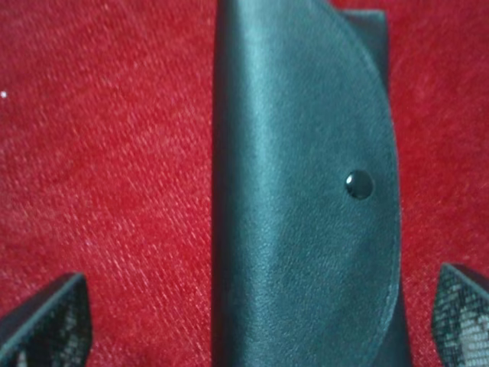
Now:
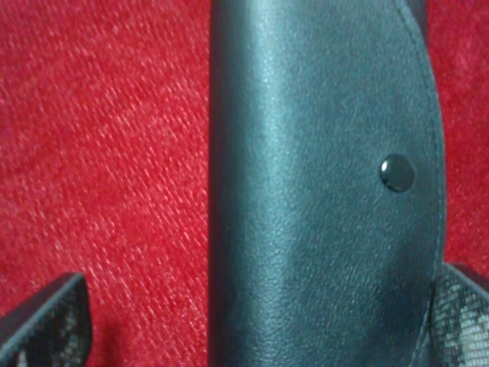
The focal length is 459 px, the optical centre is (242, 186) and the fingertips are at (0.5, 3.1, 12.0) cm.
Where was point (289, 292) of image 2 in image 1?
[274, 276]
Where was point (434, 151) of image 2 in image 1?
[390, 167]
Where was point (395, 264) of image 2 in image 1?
[358, 255]
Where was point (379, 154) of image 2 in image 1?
[345, 170]
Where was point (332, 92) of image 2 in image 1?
[309, 122]
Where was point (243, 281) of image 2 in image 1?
[238, 268]
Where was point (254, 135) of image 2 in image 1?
[248, 155]
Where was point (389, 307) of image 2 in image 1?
[354, 289]
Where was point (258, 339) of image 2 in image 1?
[250, 311]
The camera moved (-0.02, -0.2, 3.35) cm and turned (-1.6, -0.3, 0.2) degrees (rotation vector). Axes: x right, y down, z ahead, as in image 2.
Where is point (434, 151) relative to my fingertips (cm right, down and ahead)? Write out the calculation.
Match in image 1: (390, 167)
Lens distortion: small
Without the rotation = (390, 167) rotated by (1.6, 0.3, -0.2) degrees = (393, 154)
Disparity in x = 393 - 434 = -41 px
Pixels from centre = 393 - 242 = 151 px
Depth = (focal length * move right - pixels from centre * move ahead) / disparity = (459 * (-0.02) - 151 * 3.35) / (-41) = (-9.18 - 505.85) / (-41) = -515.03 / (-41) = 12.6 cm
Right of the camera = (x - centre x) * depth / focal length = (434 - 242) * 12.6 / 459 = 5.3 cm
Down from the camera = (y - centre y) * depth / focal length = (151 - 186) * 12.6 / 459 = -1.0 cm
From the fingertips = (right, down, depth) - fingertips = (5.3, -1.0, 12.6) - (0.5, 3.1, 12.0) = (4.8, -4.1, 0.6) cm
Between the fingers? no
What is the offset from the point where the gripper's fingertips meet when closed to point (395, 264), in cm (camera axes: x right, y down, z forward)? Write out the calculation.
Match in image 1: (358, 255)
Lens distortion: small
Without the rotation = (358, 255) rotated by (1.6, 0.3, -0.2) degrees = (360, 242)
Disparity in x = 360 - 395 = -35 px
Pixels from centre = 360 - 242 = 118 px
Depth = (focal length * move right - pixels from centre * move ahead) / disparity = (459 * (-0.02) - 118 * 3.35) / (-35) = (-9.18 - 395.3) / (-35) = -404.48 / (-35) = 11.6 cm
Right of the camera = (x - centre x) * depth / focal length = (395 - 242) * 11.6 / 459 = 3.9 cm
Down from the camera = (y - centre y) * depth / focal length = (264 - 186) * 11.6 / 459 = 2.0 cm
From the fingertips = (right, down, depth) - fingertips = (3.9, 2.0, 11.6) - (0.5, 3.1, 12.0) = (3.4, -1.1, -0.4) cm
Between the fingers? maybe
